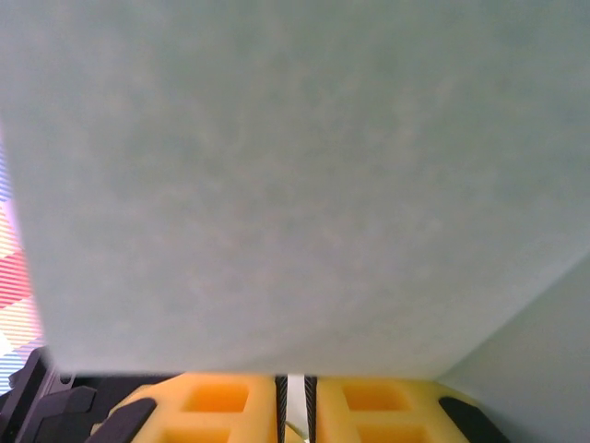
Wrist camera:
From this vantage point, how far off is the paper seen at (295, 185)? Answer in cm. 3.8cm
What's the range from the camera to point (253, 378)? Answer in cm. 6.9cm
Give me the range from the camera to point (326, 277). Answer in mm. 46mm
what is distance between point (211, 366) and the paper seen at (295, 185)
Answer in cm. 3.5cm
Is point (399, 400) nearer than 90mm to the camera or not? yes
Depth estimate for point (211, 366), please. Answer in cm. 5.7cm
